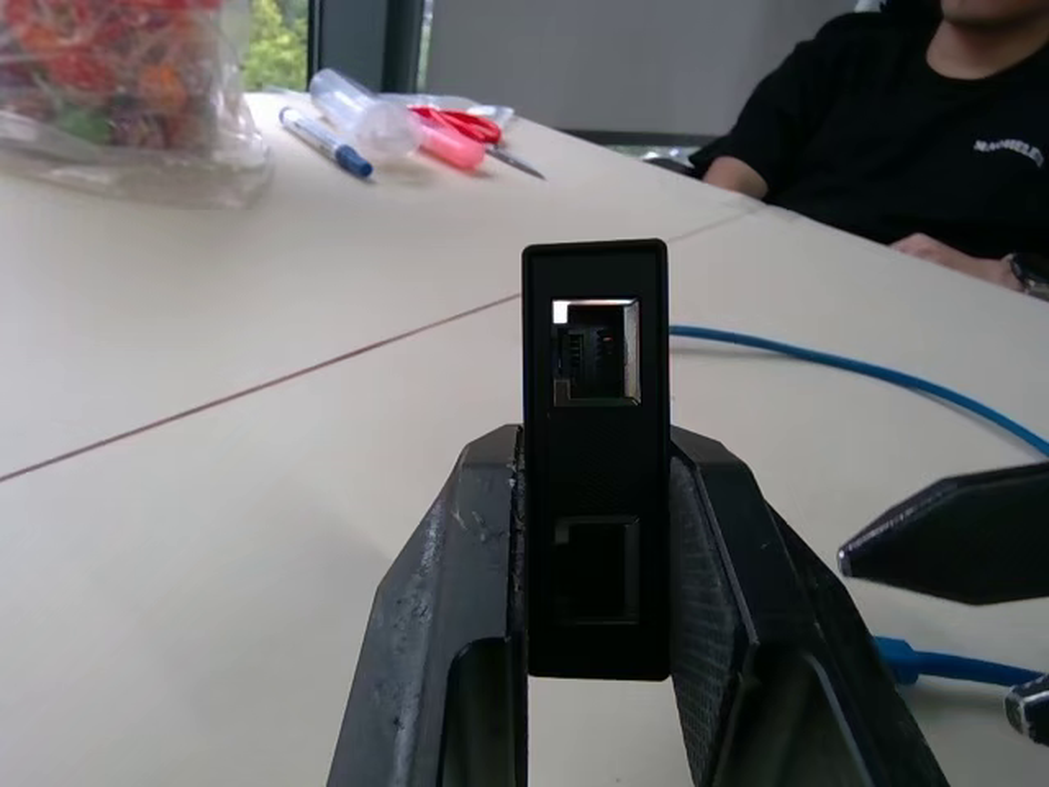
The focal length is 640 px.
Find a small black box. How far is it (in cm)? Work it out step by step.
Pixel: (594, 477)
Edge pixels: (596, 243), (596, 677)
Size in pixels = 677 − 243 = 434 px
Actual size ≈ 5.5 cm
Depth = focal length × actual size ÷ size in pixels = 640 × 5.5 ÷ 434 = 8.1 cm
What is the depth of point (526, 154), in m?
0.582
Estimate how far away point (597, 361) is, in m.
0.081
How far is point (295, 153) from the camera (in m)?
0.445
